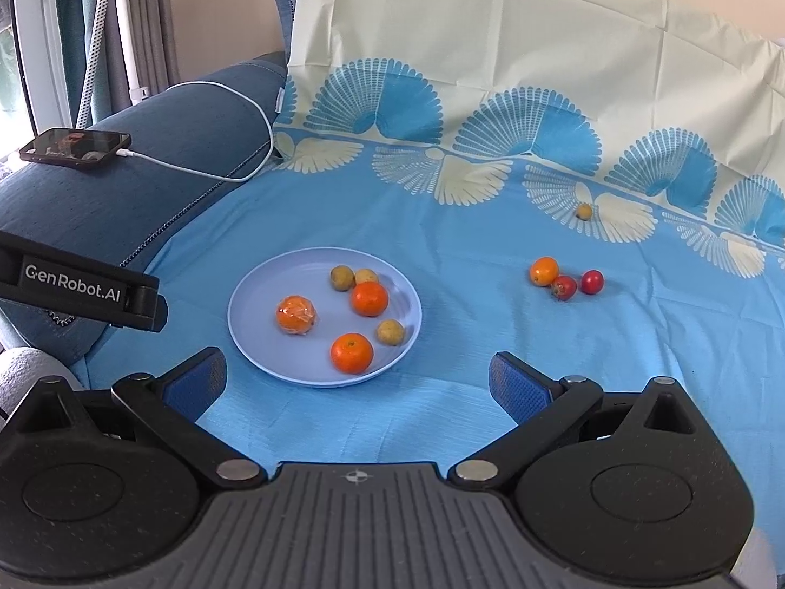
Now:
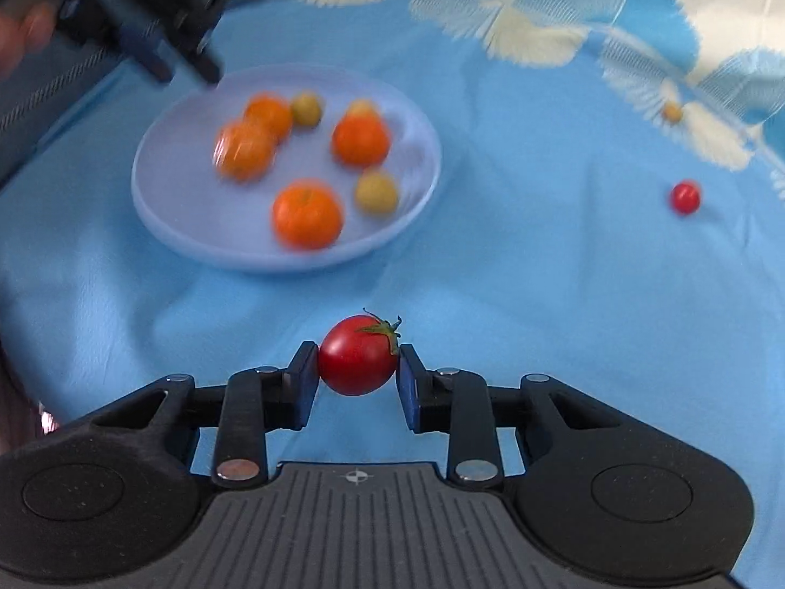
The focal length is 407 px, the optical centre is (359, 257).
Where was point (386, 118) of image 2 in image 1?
[381, 281]
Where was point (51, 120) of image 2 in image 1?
hidden
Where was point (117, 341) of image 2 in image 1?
[252, 441]
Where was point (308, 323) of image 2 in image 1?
[367, 412]
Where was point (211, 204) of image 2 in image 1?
[286, 351]
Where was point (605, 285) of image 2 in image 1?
[535, 358]
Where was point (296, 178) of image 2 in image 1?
[335, 329]
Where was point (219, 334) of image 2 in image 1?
[317, 426]
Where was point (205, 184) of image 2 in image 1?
[277, 339]
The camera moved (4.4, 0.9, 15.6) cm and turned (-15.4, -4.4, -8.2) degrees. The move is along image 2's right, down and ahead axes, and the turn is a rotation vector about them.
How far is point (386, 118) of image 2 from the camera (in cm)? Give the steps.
Match in image 1: (381, 281)
Lens distortion: small
Without the rotation = (381, 281) rotated by (15.4, 4.4, 8.2) degrees = (418, 176)
Shift in y = 176 − 118 = 58 px
Pixels from centre = 176 − 257 = -81 px
Depth = (focal length × move down − pixels from centre × move ahead) ÷ shift = (407 × 0.9 − (-81) × 15.6) ÷ 58 = (366.3 − (-1263.6)) ÷ 58 = 1629.9 ÷ 58 = 28.1 cm
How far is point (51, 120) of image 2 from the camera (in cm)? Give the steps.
Match in image 1: hidden, so can't triangulate
Depth ≈ 27.5 cm
